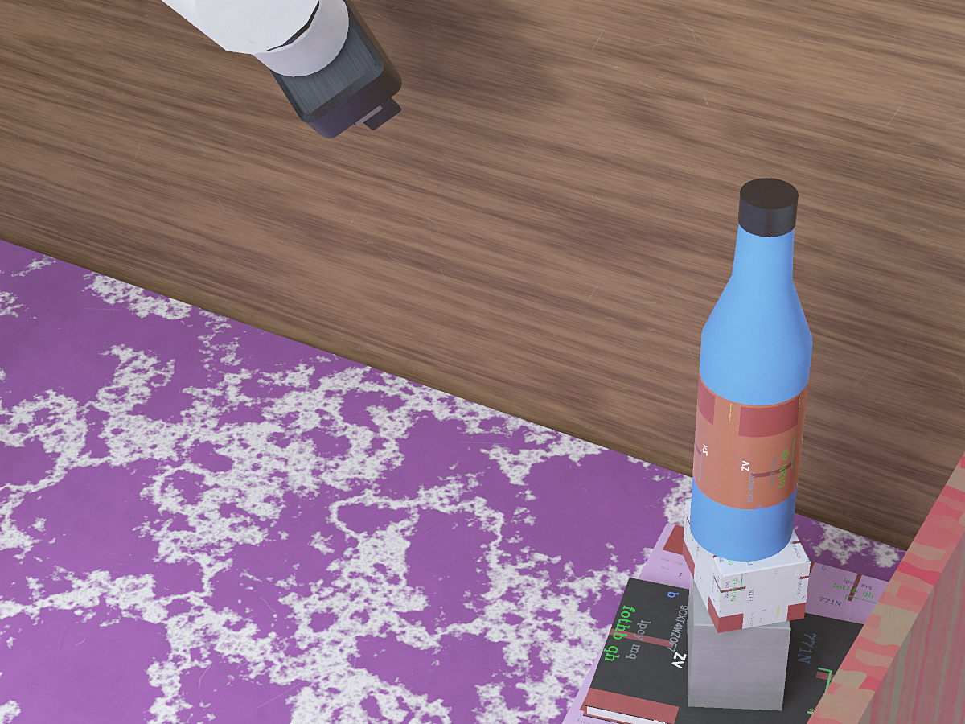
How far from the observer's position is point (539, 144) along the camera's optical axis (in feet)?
4.350

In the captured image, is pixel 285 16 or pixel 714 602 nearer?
pixel 285 16

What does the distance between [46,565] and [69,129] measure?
1.257ft

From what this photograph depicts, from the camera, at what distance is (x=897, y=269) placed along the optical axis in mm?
1235

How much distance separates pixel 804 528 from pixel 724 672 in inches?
8.05

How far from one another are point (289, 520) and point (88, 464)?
0.534 ft

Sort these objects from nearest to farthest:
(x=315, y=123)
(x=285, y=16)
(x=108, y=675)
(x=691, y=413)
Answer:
1. (x=285, y=16)
2. (x=315, y=123)
3. (x=108, y=675)
4. (x=691, y=413)

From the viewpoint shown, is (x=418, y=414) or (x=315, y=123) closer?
(x=315, y=123)

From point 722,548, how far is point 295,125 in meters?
0.485

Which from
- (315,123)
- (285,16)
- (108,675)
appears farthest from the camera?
(108,675)

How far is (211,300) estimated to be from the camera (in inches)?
62.38

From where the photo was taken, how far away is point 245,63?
1.423 m

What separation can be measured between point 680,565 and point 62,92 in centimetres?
61.0

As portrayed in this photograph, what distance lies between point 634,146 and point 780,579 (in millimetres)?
308

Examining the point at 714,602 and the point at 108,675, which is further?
the point at 108,675

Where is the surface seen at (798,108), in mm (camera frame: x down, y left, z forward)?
(-154, -192, 1207)

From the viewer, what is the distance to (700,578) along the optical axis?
1183 millimetres

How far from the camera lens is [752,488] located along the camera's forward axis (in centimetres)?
110.9

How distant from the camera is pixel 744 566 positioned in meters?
1.140

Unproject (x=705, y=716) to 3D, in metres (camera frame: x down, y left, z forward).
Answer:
(0.215, -0.135, 1.206)

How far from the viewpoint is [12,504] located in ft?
4.595

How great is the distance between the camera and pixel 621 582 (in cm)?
132.9

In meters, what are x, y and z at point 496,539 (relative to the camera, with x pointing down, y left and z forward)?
(0.122, -0.010, 1.364)
